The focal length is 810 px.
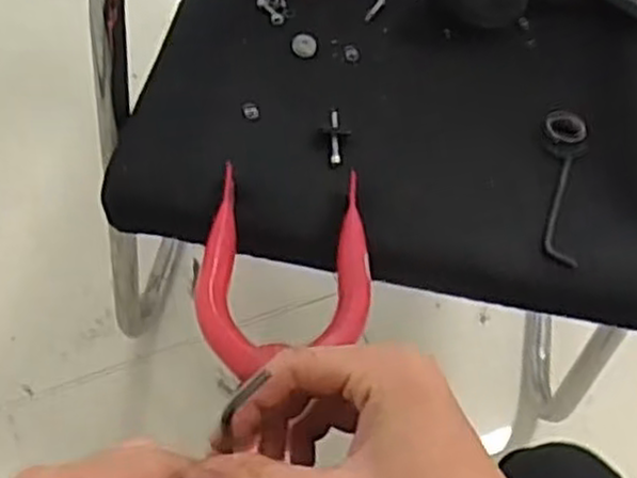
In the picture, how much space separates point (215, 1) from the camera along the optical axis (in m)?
0.758

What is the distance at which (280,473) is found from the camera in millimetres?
304

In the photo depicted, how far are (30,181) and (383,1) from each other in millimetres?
617

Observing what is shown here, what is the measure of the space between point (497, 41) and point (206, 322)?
0.391 m

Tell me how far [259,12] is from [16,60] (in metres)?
0.618

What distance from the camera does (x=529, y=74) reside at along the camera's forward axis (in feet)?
2.435

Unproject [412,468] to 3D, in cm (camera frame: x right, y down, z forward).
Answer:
(3.4, 8.2, 29.0)

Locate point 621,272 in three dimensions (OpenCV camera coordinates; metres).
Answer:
(0.244, 0.027, 0.654)

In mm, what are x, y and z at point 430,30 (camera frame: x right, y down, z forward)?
(107, -199, 771)

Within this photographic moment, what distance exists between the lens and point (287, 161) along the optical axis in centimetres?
68.3

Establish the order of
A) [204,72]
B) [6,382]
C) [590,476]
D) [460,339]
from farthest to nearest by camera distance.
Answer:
1. [460,339]
2. [6,382]
3. [204,72]
4. [590,476]

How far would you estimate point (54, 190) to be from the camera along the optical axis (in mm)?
1145

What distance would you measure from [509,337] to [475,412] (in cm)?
11.2

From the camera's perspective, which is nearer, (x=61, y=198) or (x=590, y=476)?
(x=590, y=476)

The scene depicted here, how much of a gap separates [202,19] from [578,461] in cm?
49.5

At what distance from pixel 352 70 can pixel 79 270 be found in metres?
0.552

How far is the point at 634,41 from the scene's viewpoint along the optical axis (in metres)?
0.800

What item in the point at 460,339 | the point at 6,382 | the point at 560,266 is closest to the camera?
the point at 560,266

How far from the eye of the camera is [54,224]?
1123mm

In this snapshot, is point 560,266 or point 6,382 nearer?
point 560,266

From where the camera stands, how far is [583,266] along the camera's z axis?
25.58 inches

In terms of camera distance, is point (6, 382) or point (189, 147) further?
point (6, 382)

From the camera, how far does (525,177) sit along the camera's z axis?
0.669 metres
